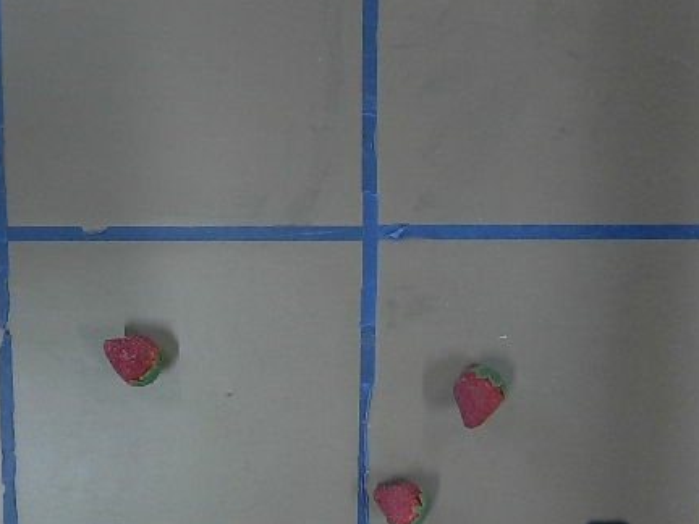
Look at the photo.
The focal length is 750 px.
distance camera point <36, 246>
In cm, please. 48.5
From where this photo was taken, how far away is point <130, 275>? In cm, please. 49.1
What distance separates point <165, 185> from the camera? In cm, please. 48.7
Please tell me the depth of point <563, 377> as seen from the camera. In cm, please. 51.5
How far away does point <188, 397> sit from the point where this was shot? In cm, please. 50.0
What distance is point <656, 16> from the camera at? In cm, please. 49.6
